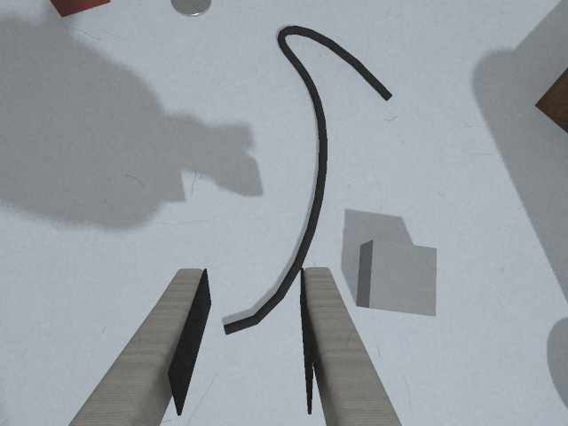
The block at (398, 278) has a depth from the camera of 154 millimeters.
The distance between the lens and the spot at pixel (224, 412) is 154 millimeters.
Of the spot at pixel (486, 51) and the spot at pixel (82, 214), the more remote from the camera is the spot at pixel (486, 51).
